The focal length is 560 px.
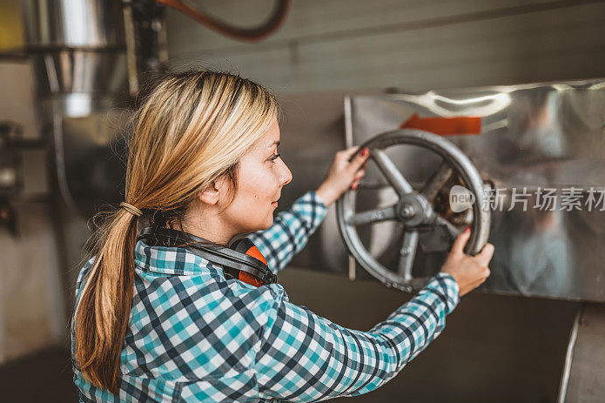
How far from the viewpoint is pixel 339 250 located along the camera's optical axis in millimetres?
1595

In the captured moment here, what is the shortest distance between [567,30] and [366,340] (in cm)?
184

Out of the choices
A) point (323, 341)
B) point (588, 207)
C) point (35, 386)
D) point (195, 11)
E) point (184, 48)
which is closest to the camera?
point (323, 341)

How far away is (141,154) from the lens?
897 millimetres

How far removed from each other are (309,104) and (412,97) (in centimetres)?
32

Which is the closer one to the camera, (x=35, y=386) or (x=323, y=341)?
(x=323, y=341)

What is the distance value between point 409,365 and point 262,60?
173 centimetres

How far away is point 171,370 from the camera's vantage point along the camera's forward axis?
31.8 inches

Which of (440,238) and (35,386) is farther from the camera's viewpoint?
(35,386)

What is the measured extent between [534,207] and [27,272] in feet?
8.52

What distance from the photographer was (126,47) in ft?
7.38

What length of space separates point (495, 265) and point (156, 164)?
0.85 metres

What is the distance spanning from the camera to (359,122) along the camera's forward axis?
4.84 feet

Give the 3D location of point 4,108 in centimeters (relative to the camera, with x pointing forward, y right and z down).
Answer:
(277, -148, -46)

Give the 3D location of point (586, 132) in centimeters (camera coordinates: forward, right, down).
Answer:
(121, 60, -15)

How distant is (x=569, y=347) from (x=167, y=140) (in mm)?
1096

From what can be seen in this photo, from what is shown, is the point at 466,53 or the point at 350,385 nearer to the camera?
the point at 350,385

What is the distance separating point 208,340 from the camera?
2.61ft

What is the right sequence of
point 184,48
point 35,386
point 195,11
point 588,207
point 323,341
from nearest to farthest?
point 323,341, point 588,207, point 195,11, point 35,386, point 184,48

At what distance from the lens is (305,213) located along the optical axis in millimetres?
1385

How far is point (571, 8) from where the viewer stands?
2.19 meters

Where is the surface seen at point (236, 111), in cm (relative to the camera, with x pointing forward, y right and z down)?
(86, -10, -14)

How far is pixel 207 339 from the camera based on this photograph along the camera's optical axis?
795mm
